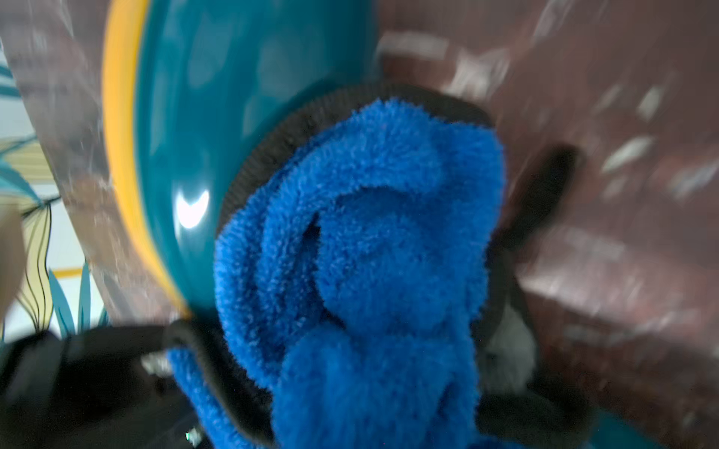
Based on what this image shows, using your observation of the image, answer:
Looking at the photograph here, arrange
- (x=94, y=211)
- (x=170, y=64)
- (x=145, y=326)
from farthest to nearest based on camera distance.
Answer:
(x=94, y=211) > (x=145, y=326) > (x=170, y=64)

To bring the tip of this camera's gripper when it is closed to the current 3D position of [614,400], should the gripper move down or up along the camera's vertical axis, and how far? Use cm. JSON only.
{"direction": "down", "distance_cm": 1.9}

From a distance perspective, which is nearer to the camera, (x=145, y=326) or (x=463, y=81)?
(x=463, y=81)

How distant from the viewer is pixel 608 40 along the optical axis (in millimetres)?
77

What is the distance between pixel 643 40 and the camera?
7.4cm

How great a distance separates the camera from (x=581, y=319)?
10.2 centimetres

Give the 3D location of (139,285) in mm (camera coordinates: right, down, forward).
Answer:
(-287, 81, 337)

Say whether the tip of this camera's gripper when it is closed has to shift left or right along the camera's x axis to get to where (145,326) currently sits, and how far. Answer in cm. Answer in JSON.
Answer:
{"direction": "left", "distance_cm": 10.9}

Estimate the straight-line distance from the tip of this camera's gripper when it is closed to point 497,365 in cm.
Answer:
4.9

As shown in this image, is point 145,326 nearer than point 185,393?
No

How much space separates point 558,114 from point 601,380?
10.3cm

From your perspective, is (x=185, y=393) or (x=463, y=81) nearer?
(x=185, y=393)

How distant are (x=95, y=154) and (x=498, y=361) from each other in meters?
0.41

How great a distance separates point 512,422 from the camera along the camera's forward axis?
0.236ft

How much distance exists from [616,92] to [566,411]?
97mm

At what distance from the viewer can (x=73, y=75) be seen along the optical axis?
254 millimetres

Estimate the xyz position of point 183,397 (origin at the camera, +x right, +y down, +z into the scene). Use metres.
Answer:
(-0.048, 0.047, 0.071)

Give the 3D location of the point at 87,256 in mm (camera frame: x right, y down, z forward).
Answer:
(-434, 54, 411)

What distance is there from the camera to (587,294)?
9.9cm

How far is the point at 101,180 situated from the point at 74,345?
26.3 cm

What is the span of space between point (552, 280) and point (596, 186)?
0.04 m

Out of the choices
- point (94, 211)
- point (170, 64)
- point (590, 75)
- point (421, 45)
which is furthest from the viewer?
point (94, 211)

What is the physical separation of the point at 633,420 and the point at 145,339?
222 millimetres

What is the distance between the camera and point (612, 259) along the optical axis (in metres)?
0.09

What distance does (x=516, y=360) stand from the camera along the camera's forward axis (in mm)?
86

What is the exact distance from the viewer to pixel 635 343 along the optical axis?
0.315ft

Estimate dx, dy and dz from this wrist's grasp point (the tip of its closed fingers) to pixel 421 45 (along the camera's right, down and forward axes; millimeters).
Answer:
(27, -117, 6)
